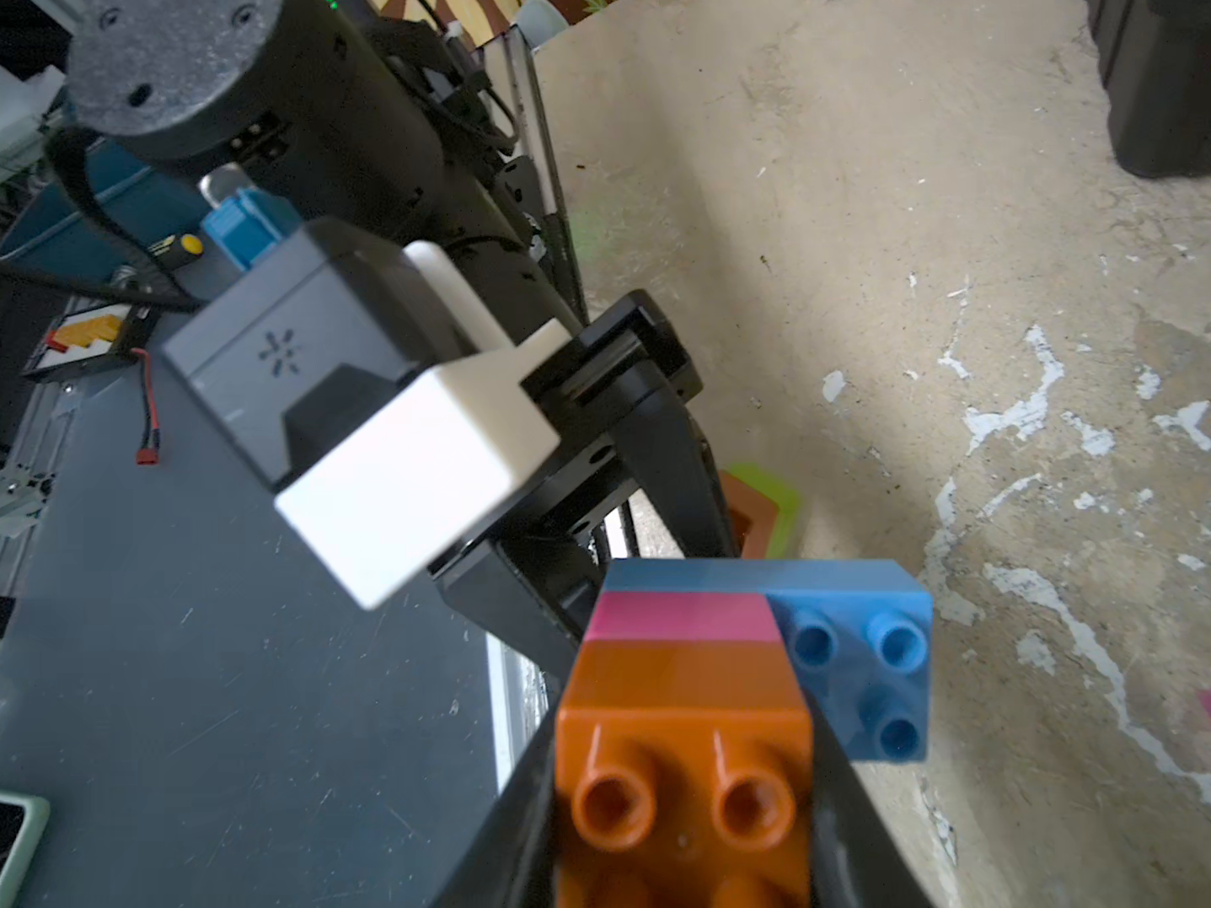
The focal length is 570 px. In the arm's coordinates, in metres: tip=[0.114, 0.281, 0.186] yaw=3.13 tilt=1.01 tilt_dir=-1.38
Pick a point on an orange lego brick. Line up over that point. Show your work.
Orange lego brick: at (685, 720)
Spot straight below the gripper: (676, 724)
Gap right in the picture ≈ 0.010 m
Gap up in the picture ≈ 0.000 m
Picture right, in the arm's axes = (cos(yaw), sin(yaw)) = (cos(3.13), sin(3.13)) = (-1.000, 0.012)
Picture up, in the arm's axes = (-sin(yaw), cos(yaw)) = (-0.012, -1.000)
Move = gap right * picture right + gap up * picture up = 0.010 * (-1.000, 0.012) + 0.000 * (-0.012, -1.000) = (-0.010, 0.000) m
Target = tip + move = (0.114, 0.281) + (-0.010, 0.000) = (0.104, 0.281) m
Distance to move = sqrt((-0.010)^2 + 0.000^2) = 0.010 m
Lined up already (within 0.02 m)? 0.010 < 0.02, so yes
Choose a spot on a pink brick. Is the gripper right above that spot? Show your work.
Pink brick: at (629, 615)
Spot straight below the gripper: (676, 724)
Gap right in the picture ≈ -0.006 m
Gap up in the picture ≈ 0.016 m
Picture right, in the arm's axes = (cos(yaw), sin(yaw)) = (cos(3.13), sin(3.13)) = (-1.000, 0.012)
Picture up, in the arm's axes = (-sin(yaw), cos(yaw)) = (-0.012, -1.000)
Move = gap right * picture right + gap up * picture up = -0.006 * (-1.000, 0.012) + 0.016 * (-0.012, -1.000) = (0.006, -0.016) m
Target = tip + move = (0.114, 0.281) + (0.006, -0.016) = (0.120, 0.265) m
Distance to move = sqrt(0.006^2 + (-0.016)^2) = 0.017 m
Lined up (within 0.02 m)? 0.017 < 0.02, so yes
